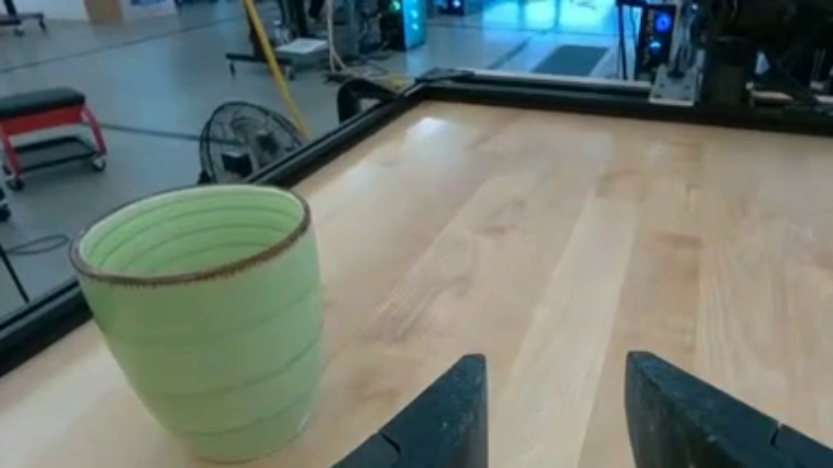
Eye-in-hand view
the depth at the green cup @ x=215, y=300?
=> Roughly 21.2 centimetres
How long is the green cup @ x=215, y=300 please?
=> Roughly 12.1 centimetres
